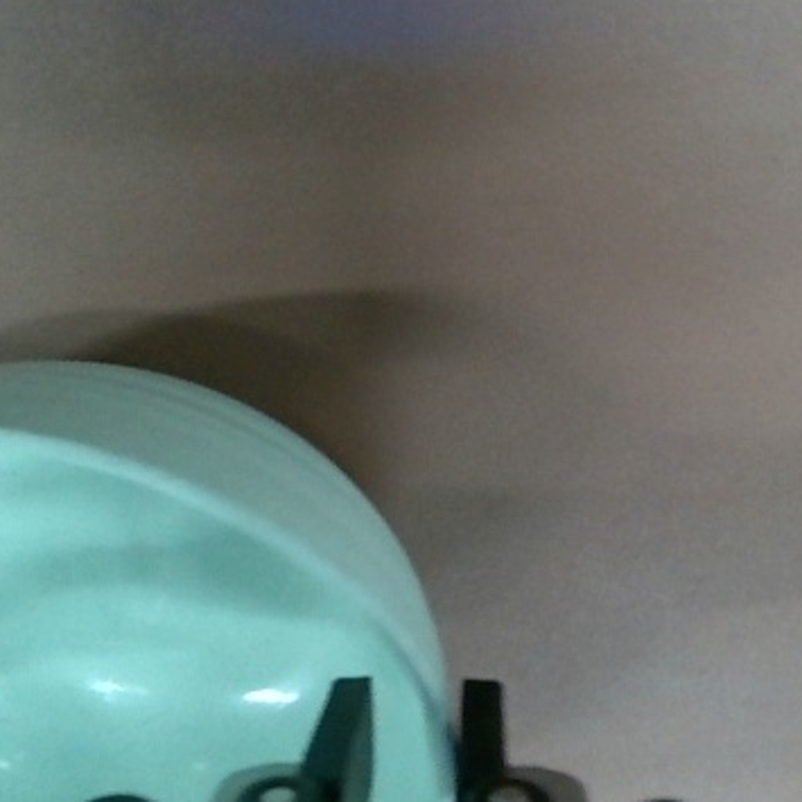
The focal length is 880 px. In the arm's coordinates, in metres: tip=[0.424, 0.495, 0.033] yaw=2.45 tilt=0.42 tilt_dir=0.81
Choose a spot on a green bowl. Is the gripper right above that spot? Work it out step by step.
Green bowl: at (89, 624)
Spot straight below the gripper: (420, 730)
Error right in the picture: about -0.073 m
Error up in the picture: about 0.000 m
Picture right, in the arm's axes = (cos(yaw), sin(yaw)) = (cos(2.45), sin(2.45)) = (-0.770, 0.638)
Picture up, in the arm's axes = (-sin(yaw), cos(yaw)) = (-0.638, -0.770)
Move = error right * picture right + error up * picture up = -0.073 * (-0.770, 0.638) + 0.000 * (-0.638, -0.770) = (0.056, -0.047) m
Goal = tip + move = (0.424, 0.495) + (0.056, -0.047) = (0.480, 0.448) m
Distance to move = sqrt(0.056^2 + (-0.047)^2) = 0.073 m
Lined up (within 0.02 m)? 0.073 >= 0.02, so no
